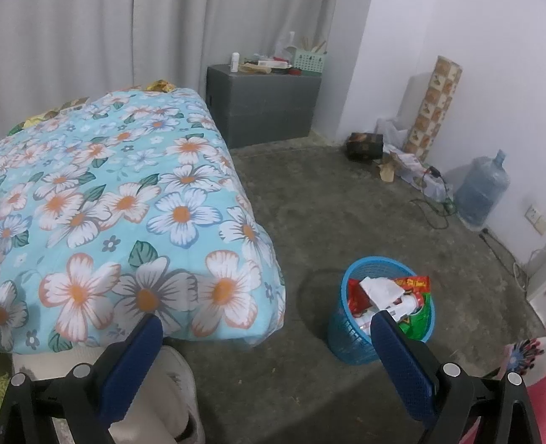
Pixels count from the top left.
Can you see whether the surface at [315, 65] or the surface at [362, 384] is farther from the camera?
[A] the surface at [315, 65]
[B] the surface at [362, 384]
A

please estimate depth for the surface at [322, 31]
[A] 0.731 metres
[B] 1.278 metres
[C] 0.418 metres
B

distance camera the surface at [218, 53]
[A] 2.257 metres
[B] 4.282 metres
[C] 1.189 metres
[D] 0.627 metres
C

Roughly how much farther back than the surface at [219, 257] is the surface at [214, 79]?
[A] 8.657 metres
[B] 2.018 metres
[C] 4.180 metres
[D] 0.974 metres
D

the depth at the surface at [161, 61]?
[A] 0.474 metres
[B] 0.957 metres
B

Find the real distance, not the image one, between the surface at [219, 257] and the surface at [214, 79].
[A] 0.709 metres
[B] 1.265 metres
B

